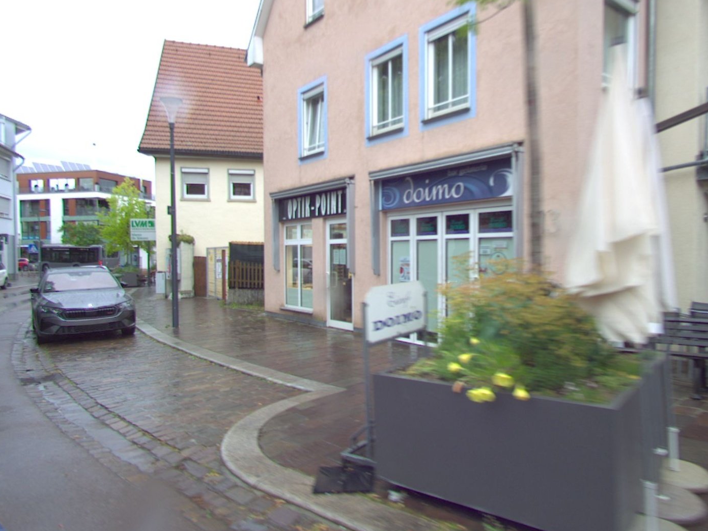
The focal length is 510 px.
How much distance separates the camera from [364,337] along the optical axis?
9793 mm

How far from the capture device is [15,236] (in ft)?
127

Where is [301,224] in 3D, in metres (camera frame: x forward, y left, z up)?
(11.57, 1.18, 0.90)

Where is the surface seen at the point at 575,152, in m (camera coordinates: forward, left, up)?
(6.23, -2.77, 1.37)

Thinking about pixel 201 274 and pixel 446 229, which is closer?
pixel 446 229

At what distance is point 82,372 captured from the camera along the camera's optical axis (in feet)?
27.1

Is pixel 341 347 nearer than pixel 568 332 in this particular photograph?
No

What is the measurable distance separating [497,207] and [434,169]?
1.48m

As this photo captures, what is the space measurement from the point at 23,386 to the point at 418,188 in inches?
257

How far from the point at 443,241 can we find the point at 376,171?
208 centimetres

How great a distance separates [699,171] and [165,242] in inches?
750

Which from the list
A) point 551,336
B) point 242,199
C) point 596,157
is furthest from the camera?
point 242,199

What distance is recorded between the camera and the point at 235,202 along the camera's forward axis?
21.8 metres

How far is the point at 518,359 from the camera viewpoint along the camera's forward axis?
7.17 m

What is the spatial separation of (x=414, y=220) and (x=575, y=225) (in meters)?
3.09

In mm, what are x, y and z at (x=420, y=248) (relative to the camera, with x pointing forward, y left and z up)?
(8691, -1139, 285)

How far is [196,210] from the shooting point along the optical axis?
21299mm

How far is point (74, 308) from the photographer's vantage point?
33.6 ft

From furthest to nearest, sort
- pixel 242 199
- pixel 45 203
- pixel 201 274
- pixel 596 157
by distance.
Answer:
pixel 45 203
pixel 242 199
pixel 201 274
pixel 596 157

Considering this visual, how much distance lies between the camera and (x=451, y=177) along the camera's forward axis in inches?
305

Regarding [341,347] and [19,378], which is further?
[341,347]

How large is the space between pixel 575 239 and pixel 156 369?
18731 mm

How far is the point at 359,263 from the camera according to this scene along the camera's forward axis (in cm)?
984
